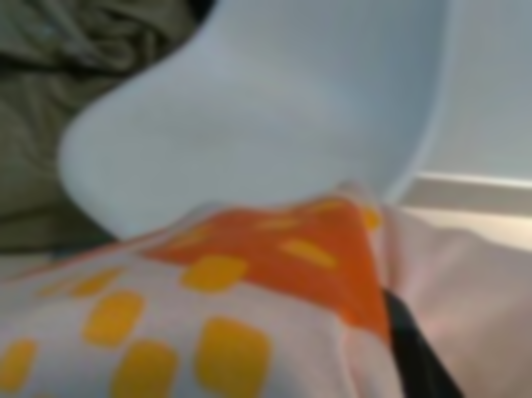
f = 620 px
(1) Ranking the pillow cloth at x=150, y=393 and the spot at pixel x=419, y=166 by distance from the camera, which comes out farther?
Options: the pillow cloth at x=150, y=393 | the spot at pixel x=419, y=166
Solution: the spot at pixel x=419, y=166
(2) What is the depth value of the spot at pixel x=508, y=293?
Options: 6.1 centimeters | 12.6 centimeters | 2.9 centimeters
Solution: 12.6 centimeters
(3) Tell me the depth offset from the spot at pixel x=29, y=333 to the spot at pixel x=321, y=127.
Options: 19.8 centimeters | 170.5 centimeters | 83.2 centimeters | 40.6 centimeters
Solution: 83.2 centimeters
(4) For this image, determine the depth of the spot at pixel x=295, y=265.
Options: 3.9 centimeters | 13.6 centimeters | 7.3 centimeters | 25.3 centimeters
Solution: 7.3 centimeters
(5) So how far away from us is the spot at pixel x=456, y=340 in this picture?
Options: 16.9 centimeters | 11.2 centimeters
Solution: 11.2 centimeters
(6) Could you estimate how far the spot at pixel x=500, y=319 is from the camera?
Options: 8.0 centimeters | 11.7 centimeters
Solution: 11.7 centimeters
